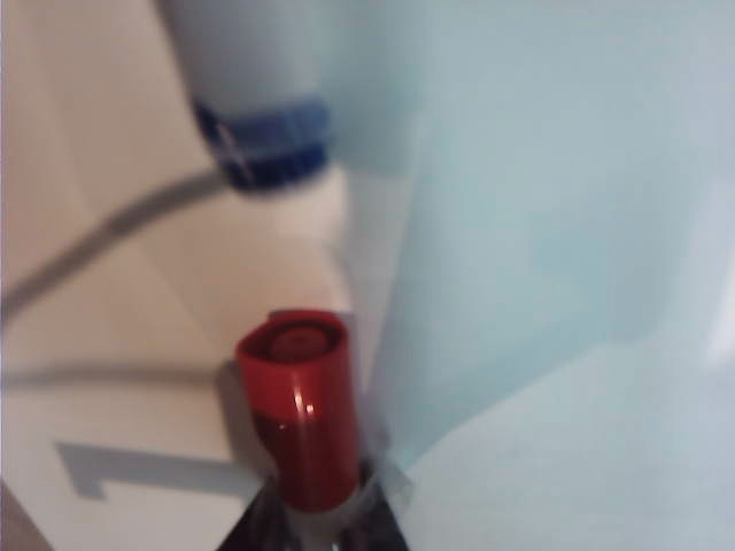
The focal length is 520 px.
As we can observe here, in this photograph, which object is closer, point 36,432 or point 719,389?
point 719,389

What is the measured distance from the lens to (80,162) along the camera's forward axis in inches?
3.09

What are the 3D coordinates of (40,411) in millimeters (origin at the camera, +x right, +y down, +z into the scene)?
(-69, 29, 109)

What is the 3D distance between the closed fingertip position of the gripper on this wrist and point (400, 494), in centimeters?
1.8

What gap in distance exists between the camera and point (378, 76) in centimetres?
6.6

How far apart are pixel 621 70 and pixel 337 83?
1.35 inches

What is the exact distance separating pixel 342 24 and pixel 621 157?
38 mm

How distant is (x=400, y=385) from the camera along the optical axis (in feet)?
0.30

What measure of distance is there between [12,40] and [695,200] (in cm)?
9.3

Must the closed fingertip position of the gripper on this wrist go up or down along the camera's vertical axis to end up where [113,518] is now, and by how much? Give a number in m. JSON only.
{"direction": "down", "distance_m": 0.021}

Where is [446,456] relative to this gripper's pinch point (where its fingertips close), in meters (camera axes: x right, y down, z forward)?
(0.022, -0.003, 0.001)

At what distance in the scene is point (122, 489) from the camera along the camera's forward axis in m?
0.12

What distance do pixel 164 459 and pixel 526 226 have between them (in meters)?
0.09

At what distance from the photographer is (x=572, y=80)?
63 mm

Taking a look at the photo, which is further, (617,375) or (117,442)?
(117,442)

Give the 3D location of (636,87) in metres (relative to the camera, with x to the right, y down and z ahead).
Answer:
(0.031, -0.022, 0.062)

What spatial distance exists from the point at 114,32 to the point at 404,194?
43 mm

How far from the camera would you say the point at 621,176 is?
6.7 centimetres

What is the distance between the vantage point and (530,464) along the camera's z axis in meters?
0.10

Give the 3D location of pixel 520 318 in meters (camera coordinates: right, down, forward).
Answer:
(0.022, 0.007, 0.080)

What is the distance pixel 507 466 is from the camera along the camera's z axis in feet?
0.31

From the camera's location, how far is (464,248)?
0.248 ft

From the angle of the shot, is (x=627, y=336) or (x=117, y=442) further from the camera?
(x=117, y=442)

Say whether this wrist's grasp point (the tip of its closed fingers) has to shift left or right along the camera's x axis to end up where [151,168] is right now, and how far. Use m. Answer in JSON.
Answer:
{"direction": "left", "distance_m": 0.024}
